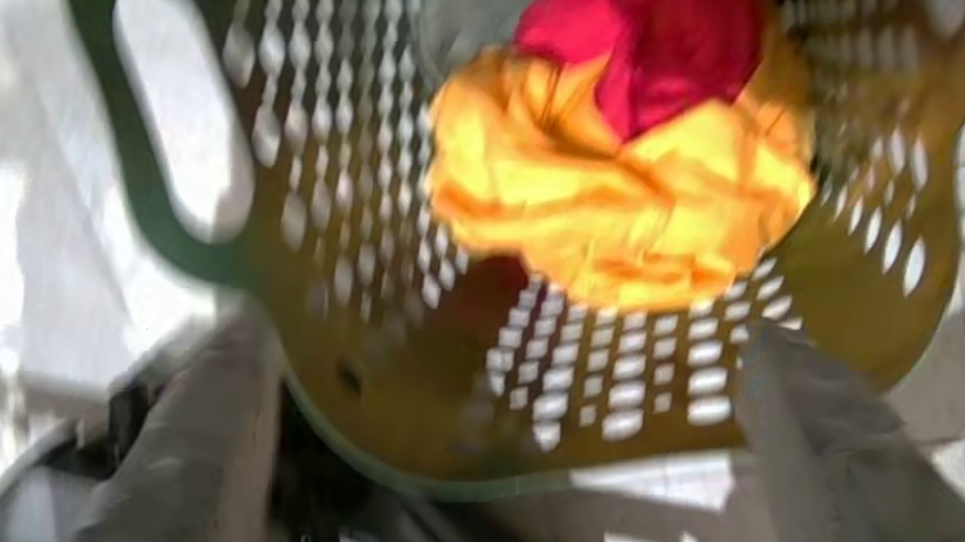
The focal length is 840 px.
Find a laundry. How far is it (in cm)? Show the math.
Location: (646, 218)
Edges: (429, 196), (812, 152)
Apparent size = sqrt((812 - 429)**2 + (196 - 152)**2) = 386 px
Physical size ~ 22.0 cm
Distance = focal length * physical size / apparent size = 840 * 22.0 / 386 = 47.9 cm
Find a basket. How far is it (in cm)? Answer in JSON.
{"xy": [463, 415], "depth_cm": 44.1}
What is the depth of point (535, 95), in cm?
47.8
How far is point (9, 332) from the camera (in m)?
0.838
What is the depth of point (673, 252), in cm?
48.9
